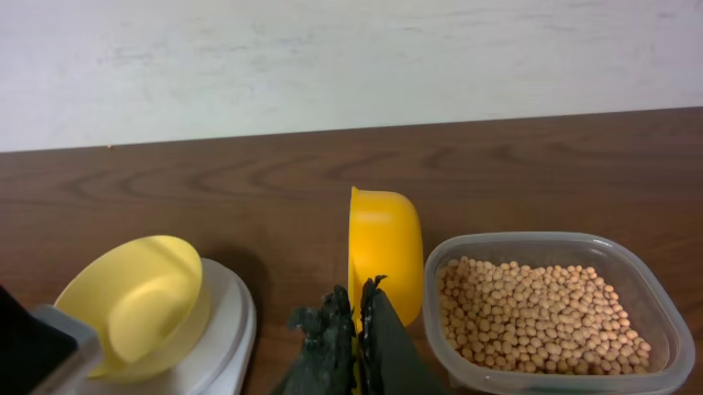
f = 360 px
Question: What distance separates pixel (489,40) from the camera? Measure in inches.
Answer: The camera is separated from pixel (489,40) by 18.1 inches.

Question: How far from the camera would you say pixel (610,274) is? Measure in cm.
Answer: Along the camera's viewing axis, pixel (610,274) is 27.4 centimeters out.

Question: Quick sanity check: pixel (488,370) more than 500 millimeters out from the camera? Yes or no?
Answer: no

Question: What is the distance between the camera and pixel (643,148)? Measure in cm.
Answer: Pixel (643,148) has a depth from the camera of 46.0 centimeters.

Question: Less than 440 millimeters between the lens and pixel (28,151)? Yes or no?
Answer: no

